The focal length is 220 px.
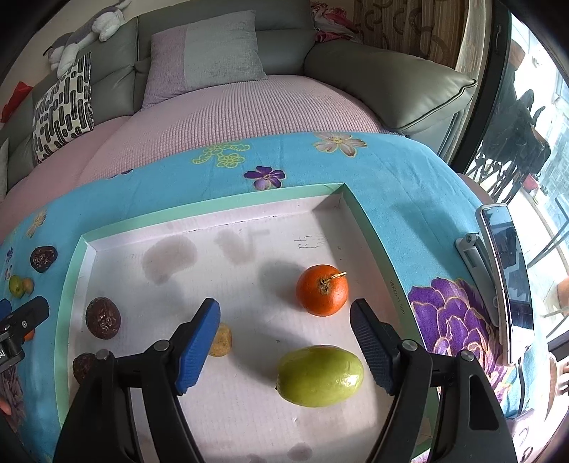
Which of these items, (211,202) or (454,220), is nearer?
(211,202)

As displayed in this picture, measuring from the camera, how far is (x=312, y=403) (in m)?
0.094

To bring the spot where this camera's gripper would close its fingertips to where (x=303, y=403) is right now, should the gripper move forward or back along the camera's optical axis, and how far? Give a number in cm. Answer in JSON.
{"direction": "back", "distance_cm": 3.5}

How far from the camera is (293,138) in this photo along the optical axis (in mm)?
297

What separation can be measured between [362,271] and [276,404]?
0.123 metres

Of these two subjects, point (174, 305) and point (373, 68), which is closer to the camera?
point (174, 305)

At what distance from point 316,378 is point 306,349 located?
0.065 ft

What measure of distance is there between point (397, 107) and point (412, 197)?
269 mm

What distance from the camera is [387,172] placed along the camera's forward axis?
0.252 meters

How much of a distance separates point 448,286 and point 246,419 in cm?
19.7

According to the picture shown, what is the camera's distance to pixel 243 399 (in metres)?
0.117

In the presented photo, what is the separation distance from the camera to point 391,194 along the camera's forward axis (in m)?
0.226

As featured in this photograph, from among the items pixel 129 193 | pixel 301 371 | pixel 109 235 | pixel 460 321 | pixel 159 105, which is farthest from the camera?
pixel 159 105

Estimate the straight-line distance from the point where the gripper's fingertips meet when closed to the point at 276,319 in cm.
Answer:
2.9

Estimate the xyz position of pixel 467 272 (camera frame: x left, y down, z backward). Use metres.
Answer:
(-0.190, 0.028, -0.165)

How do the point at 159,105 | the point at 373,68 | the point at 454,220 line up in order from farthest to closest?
the point at 159,105 → the point at 373,68 → the point at 454,220

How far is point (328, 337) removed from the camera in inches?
5.63

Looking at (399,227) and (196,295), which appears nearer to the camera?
(196,295)

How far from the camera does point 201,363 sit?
0.077 m

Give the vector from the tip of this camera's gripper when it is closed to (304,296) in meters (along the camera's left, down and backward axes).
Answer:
(-0.013, -0.003, -0.009)

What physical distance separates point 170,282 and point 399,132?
47.3cm

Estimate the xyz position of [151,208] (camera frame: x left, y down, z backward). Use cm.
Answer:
(15.5, -4.2, -22.1)

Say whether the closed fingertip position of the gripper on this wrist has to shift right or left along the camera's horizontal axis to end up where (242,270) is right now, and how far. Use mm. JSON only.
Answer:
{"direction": "left", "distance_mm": 35}

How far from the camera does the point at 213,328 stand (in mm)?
97

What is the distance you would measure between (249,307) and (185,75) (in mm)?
682

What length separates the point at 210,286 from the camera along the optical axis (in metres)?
0.166

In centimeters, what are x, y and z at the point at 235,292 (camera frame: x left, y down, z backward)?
(3.7, 3.7, -16.3)
